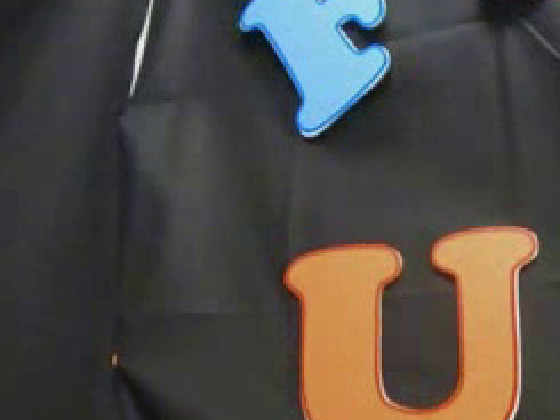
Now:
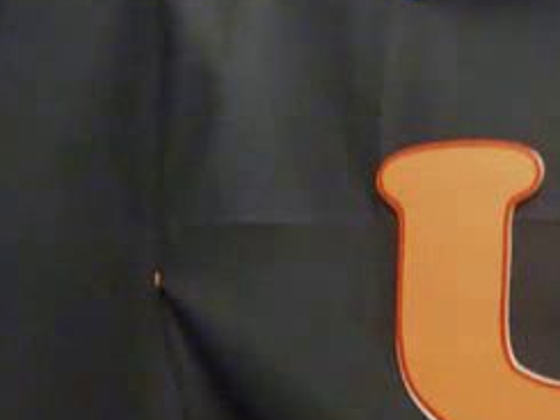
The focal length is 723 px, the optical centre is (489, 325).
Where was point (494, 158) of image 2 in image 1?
[368, 256]
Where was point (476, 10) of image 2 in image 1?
[355, 148]
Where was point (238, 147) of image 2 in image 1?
[180, 253]
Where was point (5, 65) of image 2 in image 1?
[3, 178]
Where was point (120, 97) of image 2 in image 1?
[88, 212]
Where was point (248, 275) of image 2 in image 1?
[186, 349]
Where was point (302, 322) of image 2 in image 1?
[228, 382]
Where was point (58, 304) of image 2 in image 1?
[36, 369]
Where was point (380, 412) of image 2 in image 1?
out of view
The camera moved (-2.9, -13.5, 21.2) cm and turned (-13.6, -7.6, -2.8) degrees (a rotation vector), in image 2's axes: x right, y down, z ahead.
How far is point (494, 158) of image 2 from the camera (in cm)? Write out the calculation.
In image 1: (368, 256)
Lens distortion: too large to triangulate
Depth by eye ~ 57.7 cm
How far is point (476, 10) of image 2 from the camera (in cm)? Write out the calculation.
In image 1: (355, 148)
Lens distortion: too large to triangulate
Depth by eye ~ 56.8 cm
